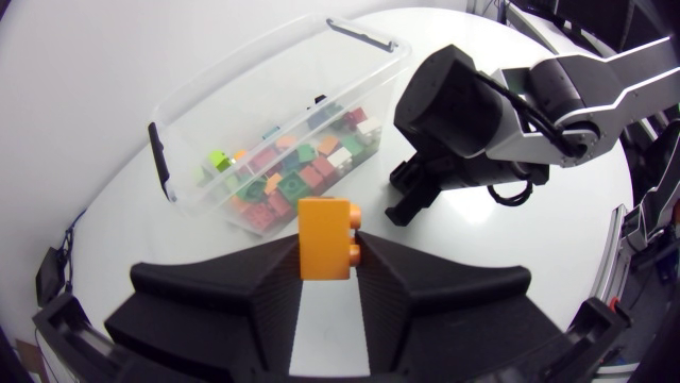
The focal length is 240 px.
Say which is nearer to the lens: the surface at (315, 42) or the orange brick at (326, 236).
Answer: The orange brick at (326, 236)
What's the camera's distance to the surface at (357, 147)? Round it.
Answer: 32cm
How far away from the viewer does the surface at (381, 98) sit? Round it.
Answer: 26cm
